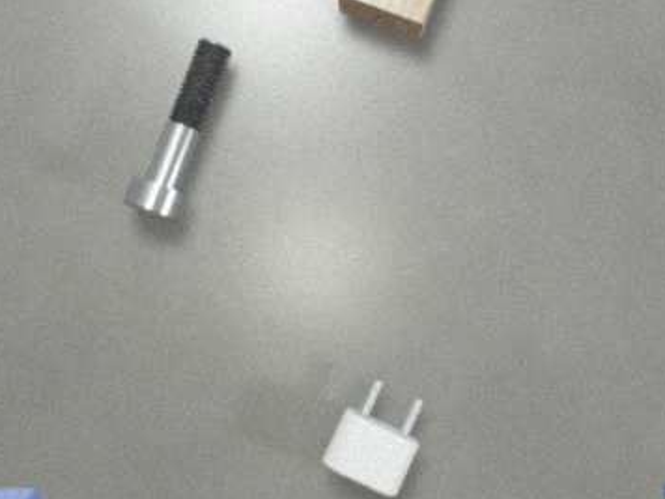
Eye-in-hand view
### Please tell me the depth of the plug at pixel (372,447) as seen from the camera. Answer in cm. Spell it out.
Thirty-six centimetres.

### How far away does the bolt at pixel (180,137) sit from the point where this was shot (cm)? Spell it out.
Thirty-seven centimetres.

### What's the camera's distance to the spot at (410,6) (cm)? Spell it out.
Thirty-seven centimetres.

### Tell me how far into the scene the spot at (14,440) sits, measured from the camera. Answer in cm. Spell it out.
Thirty-nine centimetres.

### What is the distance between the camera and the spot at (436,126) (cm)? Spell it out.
Thirty-nine centimetres.

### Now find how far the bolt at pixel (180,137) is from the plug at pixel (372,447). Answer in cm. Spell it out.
Fifteen centimetres.

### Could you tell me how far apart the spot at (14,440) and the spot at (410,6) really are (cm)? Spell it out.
Twenty-five centimetres.

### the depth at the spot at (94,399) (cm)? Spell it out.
Thirty-nine centimetres.

